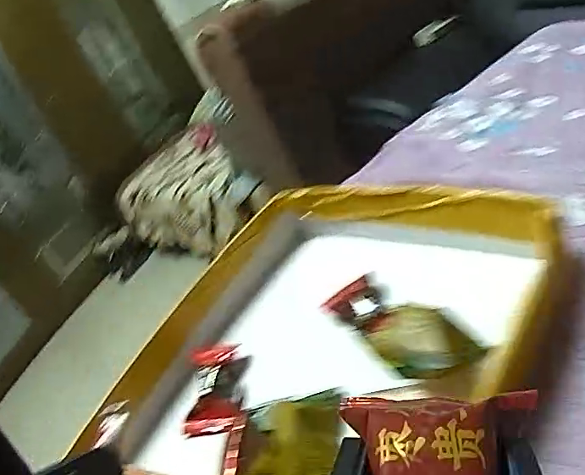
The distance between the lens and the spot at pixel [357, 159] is 1.486 m.
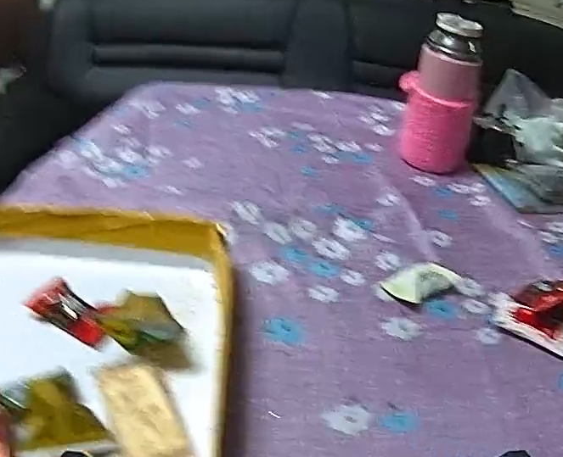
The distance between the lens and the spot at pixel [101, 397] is 0.283 m.
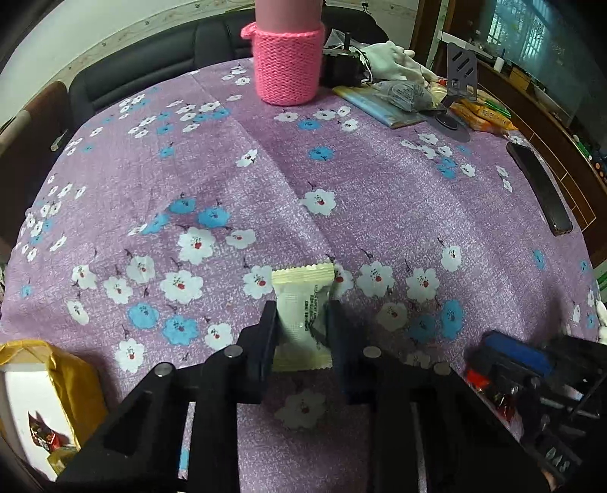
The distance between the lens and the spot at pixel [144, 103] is 0.264 m.
